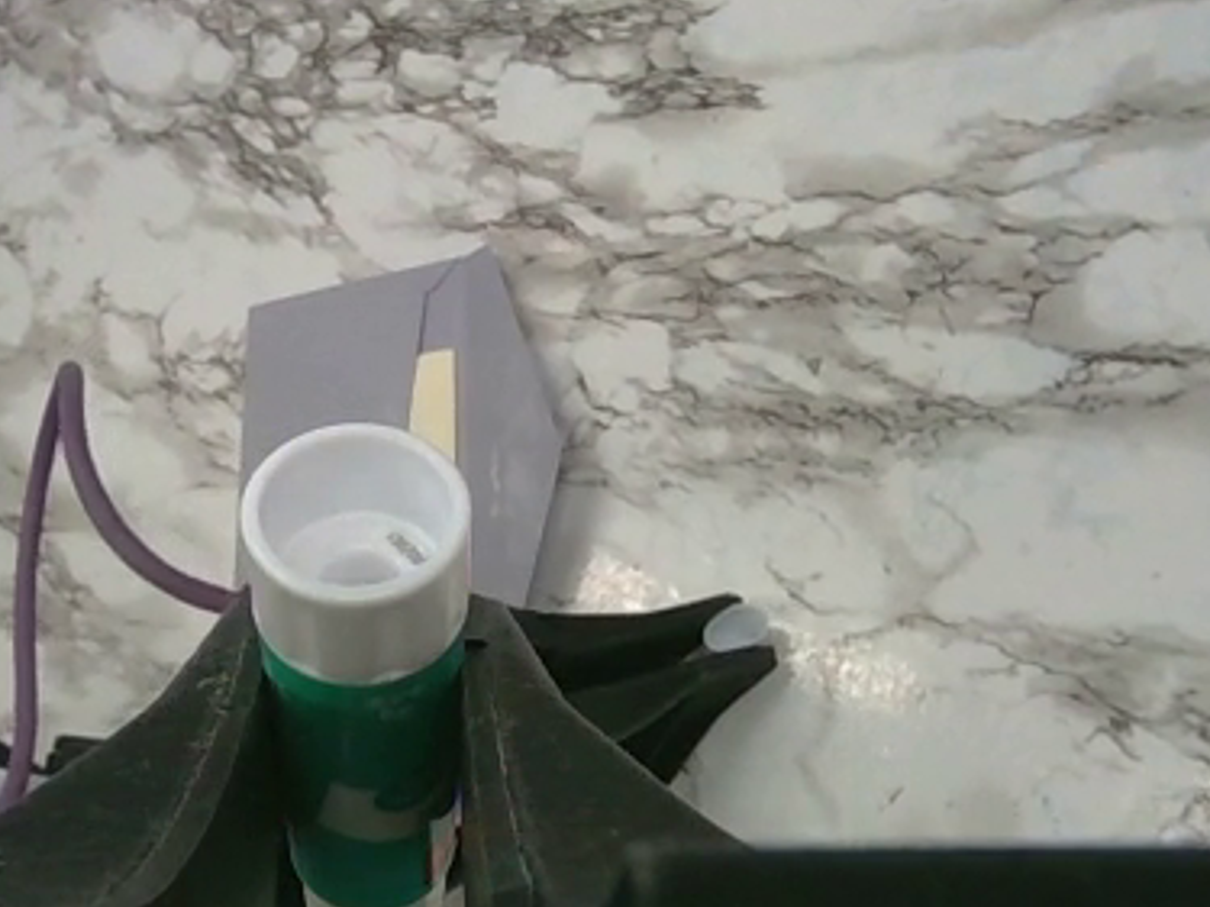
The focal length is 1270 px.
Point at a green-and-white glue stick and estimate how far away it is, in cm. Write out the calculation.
Location: (359, 511)
Endpoints: (275, 687), (456, 687)
Size in the image = 456 - 275 = 181 px
Physical size ~ 1.7 cm
Depth = focal length * physical size / size in the image = 1270 * 1.7 / 181 = 11.9 cm
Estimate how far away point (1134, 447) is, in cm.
41.5
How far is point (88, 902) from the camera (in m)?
0.07
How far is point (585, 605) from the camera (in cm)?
48.1
